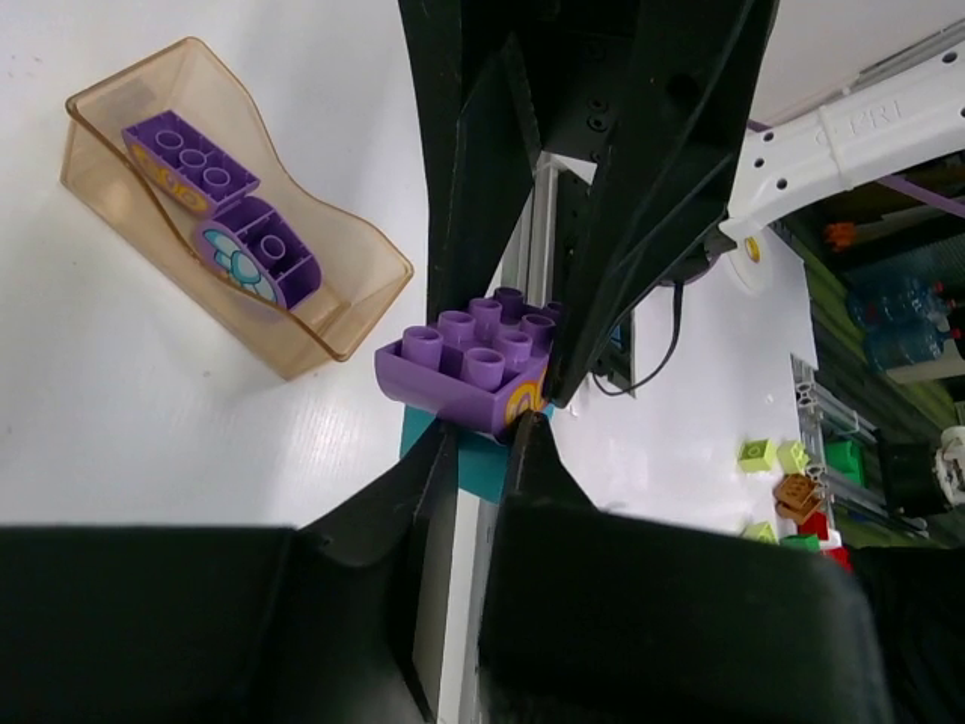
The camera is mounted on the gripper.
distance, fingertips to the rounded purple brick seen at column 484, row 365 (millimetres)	26
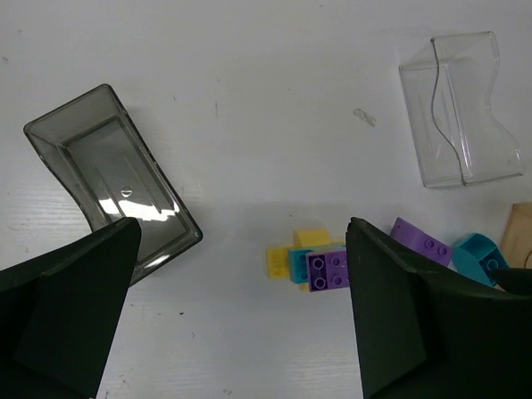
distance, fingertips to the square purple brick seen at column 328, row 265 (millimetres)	174
